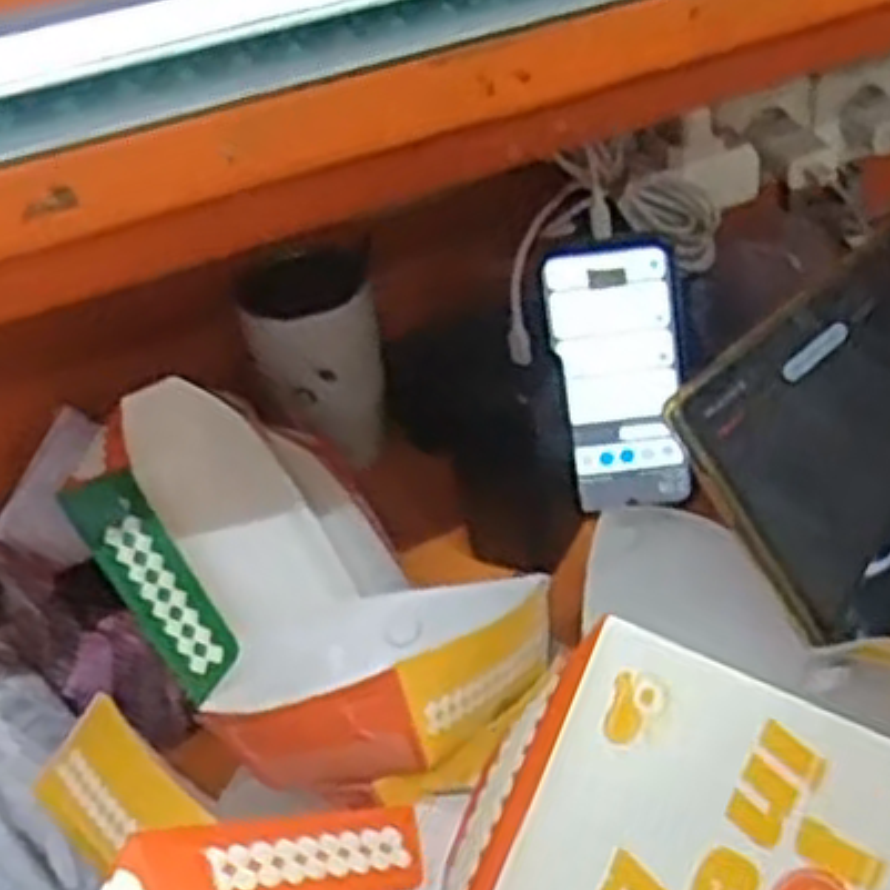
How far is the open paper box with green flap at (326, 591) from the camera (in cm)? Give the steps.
Edge pixels: (63, 492), (482, 730)
Physical size ≈ 21.0 cm
Apparent size = √((482 − 63)² + (730 − 492)²) = 482 px
Focal length ≈ 1390 px
Depth = focal length × physical size ÷ apparent size = 1390 × 21.0 ÷ 482 = 60.6 cm
